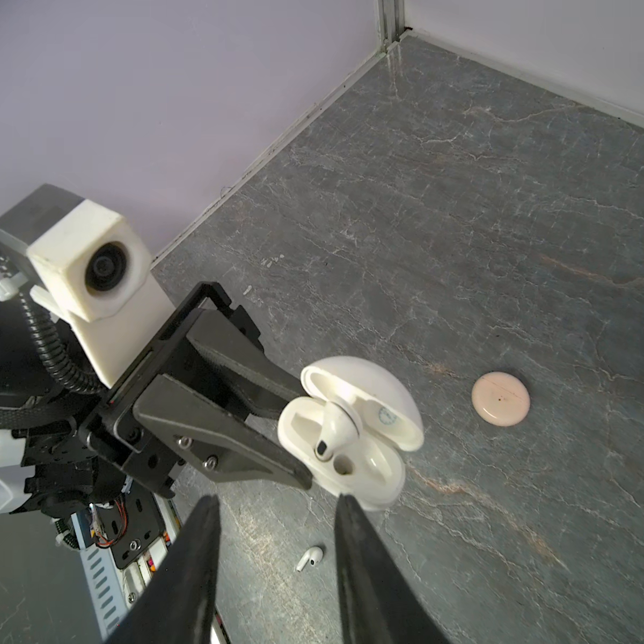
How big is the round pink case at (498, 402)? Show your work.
Real size: about 4.9 cm
Edges: (489, 422), (512, 376)
Size in the image = sqrt((512 - 489)^2 + (422 - 376)^2) = 51 px
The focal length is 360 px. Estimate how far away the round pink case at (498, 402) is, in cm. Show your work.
Depth = focal length * real size / size in the image = 360 * 4.9 / 51 = 34.6 cm
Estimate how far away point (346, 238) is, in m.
0.505
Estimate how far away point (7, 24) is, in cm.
38.3
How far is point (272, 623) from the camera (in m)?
0.365
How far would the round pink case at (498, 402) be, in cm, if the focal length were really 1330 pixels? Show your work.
Depth = focal length * real size / size in the image = 1330 * 4.9 / 51 = 127.8 cm
